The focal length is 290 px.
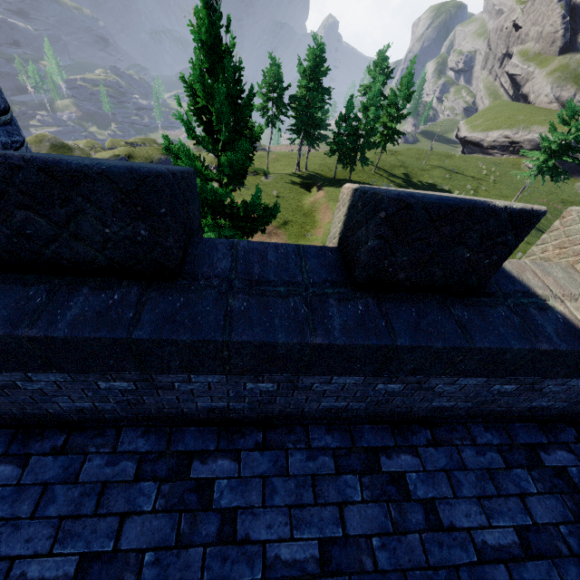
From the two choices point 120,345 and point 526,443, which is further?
point 526,443

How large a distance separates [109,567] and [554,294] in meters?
5.08

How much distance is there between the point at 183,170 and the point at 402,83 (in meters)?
42.0

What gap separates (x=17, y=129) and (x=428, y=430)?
270 inches

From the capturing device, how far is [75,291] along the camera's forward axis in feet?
7.77

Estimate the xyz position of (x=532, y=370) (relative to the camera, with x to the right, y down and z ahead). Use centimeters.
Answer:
(242, 80, 289)

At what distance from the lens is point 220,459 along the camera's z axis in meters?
3.16

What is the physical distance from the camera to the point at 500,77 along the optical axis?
75688mm

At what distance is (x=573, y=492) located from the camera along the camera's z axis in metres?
3.40

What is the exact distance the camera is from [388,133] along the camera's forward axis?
37.0 m

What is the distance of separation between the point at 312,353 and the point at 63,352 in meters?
1.94

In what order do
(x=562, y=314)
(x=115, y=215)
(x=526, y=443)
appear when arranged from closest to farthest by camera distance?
(x=115, y=215) → (x=562, y=314) → (x=526, y=443)

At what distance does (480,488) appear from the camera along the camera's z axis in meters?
3.27

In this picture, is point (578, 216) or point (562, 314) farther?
point (578, 216)

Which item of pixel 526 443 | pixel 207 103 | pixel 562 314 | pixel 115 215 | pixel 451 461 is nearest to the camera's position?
pixel 115 215

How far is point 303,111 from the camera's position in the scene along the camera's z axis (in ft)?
106

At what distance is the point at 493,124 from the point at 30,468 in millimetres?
78092

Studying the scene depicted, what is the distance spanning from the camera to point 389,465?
10.9ft

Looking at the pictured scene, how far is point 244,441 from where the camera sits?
3.30 meters

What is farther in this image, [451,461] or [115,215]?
[451,461]

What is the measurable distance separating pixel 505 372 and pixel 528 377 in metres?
0.37

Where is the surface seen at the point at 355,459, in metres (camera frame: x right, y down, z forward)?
(0.76, 1.95, 3.34)

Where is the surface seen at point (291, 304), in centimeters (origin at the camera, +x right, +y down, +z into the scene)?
(1, 12, 257)
